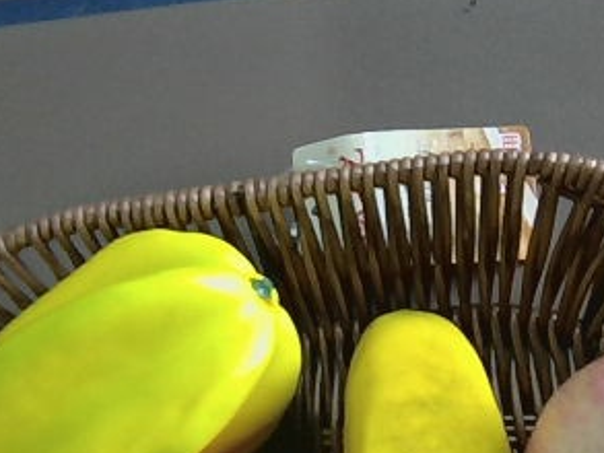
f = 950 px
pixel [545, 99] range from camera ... 0.288 m
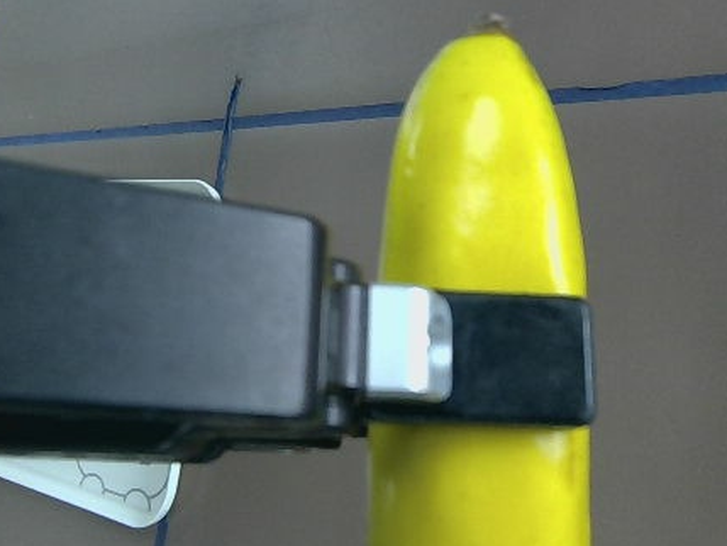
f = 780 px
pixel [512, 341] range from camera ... 0.128 m
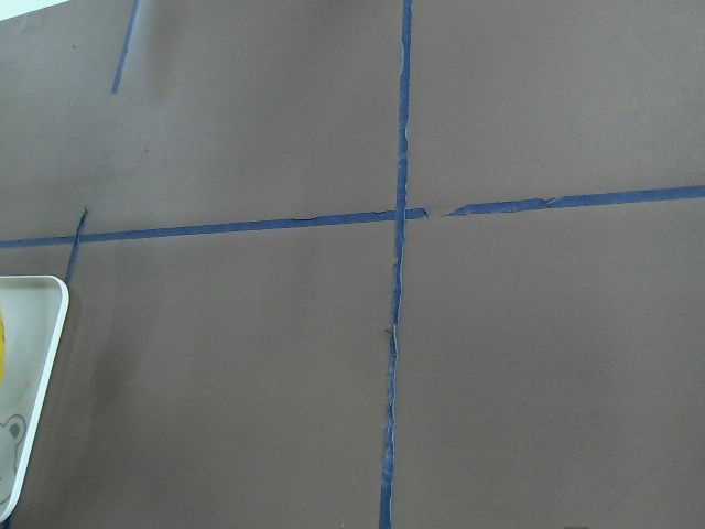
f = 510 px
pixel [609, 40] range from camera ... 0.456 m
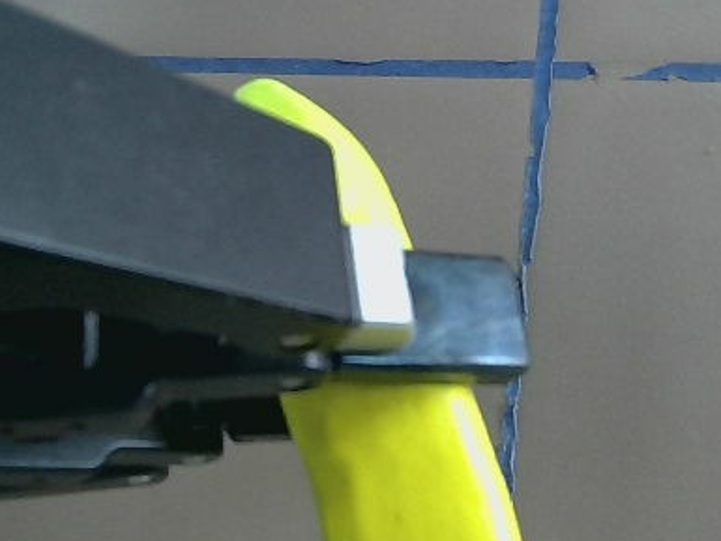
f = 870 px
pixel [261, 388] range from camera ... 0.123 m
